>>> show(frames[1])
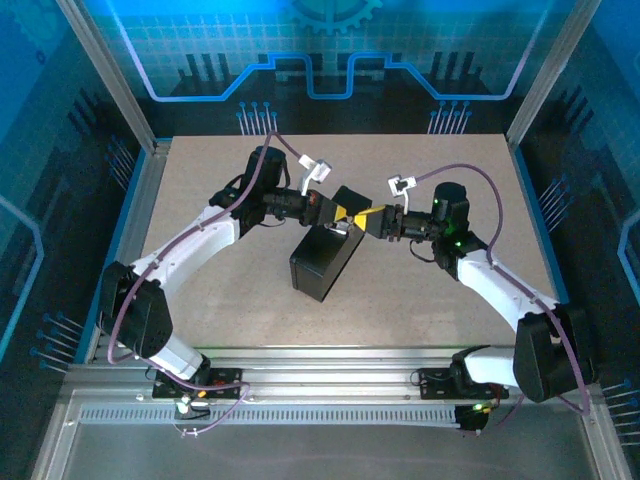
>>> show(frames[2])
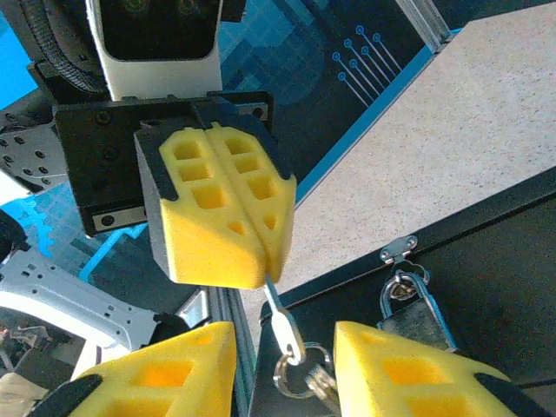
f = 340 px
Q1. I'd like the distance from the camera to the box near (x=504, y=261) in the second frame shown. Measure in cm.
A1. 14.4 cm or so.

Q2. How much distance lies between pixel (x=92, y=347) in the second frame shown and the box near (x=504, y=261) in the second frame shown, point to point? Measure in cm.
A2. Somewhere around 126.3 cm.

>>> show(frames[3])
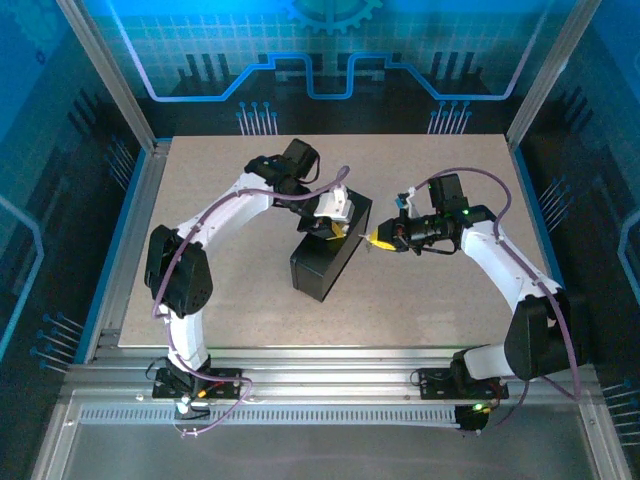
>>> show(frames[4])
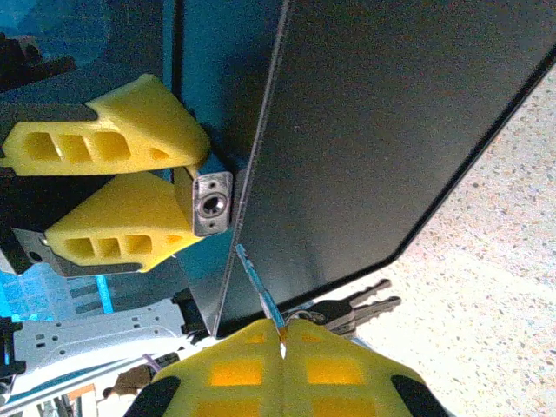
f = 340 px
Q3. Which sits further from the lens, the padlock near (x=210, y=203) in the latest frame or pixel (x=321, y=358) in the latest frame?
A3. I think the padlock near (x=210, y=203) in the latest frame.

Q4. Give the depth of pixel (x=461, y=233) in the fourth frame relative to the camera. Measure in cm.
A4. Somewhere near 24.1 cm.

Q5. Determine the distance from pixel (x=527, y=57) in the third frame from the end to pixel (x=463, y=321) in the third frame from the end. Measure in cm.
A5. 51.0 cm or so.

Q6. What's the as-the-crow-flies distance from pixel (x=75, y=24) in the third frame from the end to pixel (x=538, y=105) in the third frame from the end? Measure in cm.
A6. Estimated: 48.7 cm.

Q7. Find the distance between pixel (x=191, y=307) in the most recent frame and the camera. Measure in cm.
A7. I'd say 51.0 cm.

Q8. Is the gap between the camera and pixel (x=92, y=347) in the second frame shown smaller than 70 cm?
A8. no

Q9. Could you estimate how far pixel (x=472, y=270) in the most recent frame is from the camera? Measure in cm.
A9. 23.9 cm or so.

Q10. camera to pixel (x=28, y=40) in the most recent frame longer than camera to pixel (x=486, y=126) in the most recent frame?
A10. no

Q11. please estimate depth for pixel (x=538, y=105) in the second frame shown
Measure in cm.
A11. Its depth is about 41.3 cm.

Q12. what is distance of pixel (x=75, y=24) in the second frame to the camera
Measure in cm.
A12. 17.1 cm from the camera.

